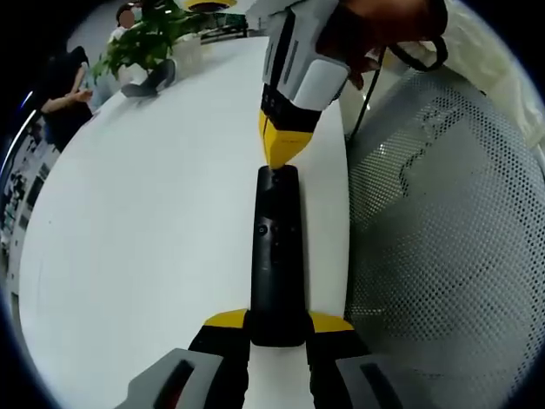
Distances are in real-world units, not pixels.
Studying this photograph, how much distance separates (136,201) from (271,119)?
0.19 metres

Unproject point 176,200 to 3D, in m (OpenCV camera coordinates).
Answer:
(-0.102, -0.006, 0.176)

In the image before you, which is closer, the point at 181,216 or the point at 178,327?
the point at 178,327

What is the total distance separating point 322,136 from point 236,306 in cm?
20.7

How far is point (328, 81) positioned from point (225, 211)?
136 millimetres

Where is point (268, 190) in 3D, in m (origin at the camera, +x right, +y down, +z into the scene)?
(-0.004, -0.011, 0.148)

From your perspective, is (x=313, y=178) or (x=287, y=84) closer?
(x=287, y=84)

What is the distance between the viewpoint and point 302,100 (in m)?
0.08

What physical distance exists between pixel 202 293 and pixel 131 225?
120mm

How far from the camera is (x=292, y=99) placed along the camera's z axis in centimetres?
8.5

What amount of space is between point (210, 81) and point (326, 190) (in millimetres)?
395

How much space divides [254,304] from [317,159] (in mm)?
156

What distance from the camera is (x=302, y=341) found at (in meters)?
0.09

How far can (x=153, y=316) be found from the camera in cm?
11.6

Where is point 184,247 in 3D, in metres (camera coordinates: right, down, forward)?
(-0.080, 0.038, 0.149)

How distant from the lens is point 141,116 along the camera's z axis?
0.30m

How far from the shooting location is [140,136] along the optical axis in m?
0.25

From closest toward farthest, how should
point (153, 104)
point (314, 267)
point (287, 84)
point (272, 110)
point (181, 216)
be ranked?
point (287, 84)
point (272, 110)
point (314, 267)
point (181, 216)
point (153, 104)

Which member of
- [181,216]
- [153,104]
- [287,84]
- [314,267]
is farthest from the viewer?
[153,104]

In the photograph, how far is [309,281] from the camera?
0.434 ft

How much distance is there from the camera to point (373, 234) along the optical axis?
5.76 inches

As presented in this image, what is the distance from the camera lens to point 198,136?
0.23m

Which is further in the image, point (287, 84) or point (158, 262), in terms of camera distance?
point (158, 262)
